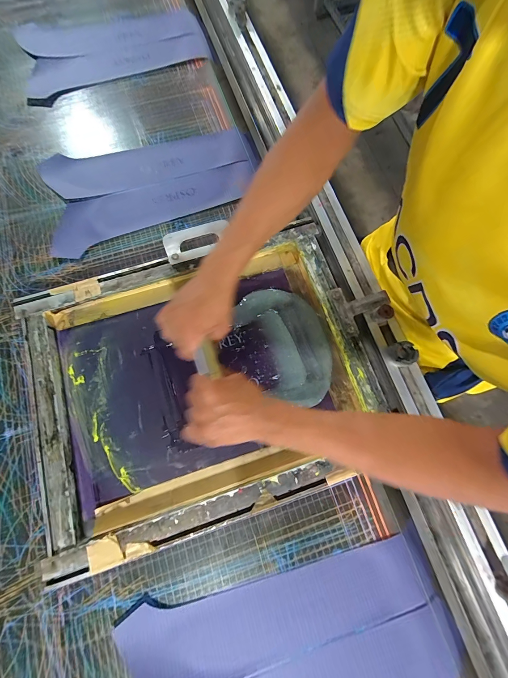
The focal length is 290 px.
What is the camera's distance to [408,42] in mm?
205

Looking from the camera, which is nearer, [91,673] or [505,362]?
[505,362]

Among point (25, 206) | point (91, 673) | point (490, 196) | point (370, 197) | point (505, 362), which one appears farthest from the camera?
point (370, 197)

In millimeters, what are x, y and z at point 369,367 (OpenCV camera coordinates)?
(188, 41, 501)

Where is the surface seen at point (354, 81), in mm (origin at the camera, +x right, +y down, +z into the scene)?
(91, -235, 243)

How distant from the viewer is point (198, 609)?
0.442 m

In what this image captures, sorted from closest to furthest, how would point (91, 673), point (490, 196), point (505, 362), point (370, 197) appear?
point (490, 196) < point (505, 362) < point (91, 673) < point (370, 197)

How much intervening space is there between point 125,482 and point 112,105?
74.4 cm

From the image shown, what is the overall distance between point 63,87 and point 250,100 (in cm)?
41.2

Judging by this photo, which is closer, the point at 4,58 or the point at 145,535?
the point at 145,535

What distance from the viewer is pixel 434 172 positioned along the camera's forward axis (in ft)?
0.801

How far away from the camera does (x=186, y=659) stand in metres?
0.429

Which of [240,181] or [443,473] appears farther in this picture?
[240,181]

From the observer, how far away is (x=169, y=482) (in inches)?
18.27

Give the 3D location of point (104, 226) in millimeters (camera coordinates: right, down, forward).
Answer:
(-292, -222, 522)

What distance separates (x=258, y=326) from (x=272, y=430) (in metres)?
0.211

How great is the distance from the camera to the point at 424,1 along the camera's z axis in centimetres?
18.2

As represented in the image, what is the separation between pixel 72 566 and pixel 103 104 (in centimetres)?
83.7

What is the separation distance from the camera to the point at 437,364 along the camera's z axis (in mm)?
532

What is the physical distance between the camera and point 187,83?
0.592 meters

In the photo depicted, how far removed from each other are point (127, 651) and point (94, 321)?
463mm

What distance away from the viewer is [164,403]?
485 millimetres

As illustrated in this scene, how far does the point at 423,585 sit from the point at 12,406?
0.685 meters
